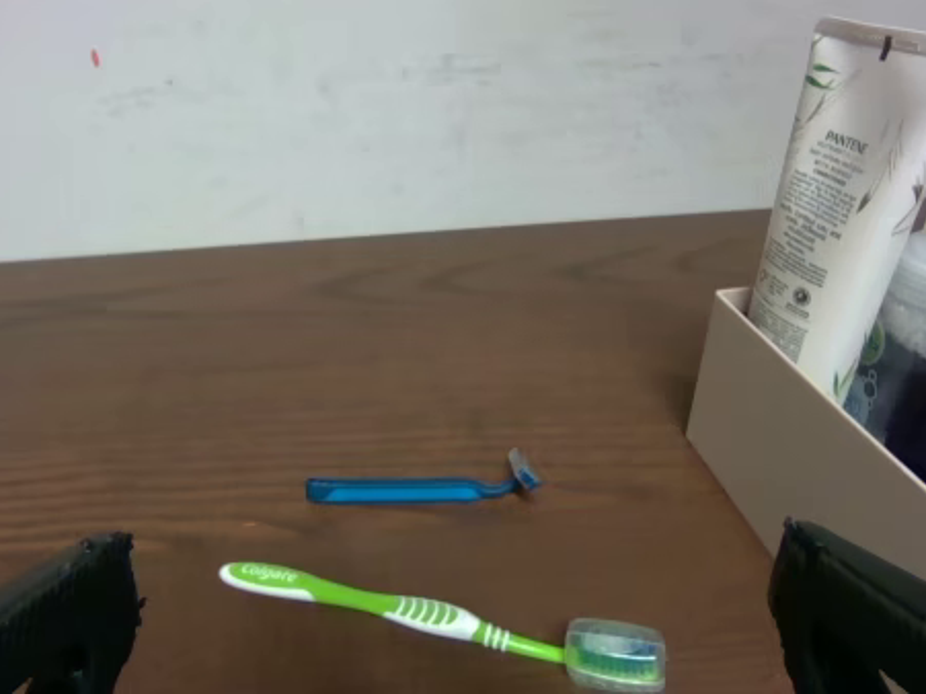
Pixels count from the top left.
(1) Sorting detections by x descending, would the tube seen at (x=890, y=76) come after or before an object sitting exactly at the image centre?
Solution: before
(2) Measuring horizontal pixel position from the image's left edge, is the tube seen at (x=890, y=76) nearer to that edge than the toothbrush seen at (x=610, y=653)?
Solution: no
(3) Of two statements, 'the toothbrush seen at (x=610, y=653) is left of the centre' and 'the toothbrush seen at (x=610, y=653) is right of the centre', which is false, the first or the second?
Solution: the first
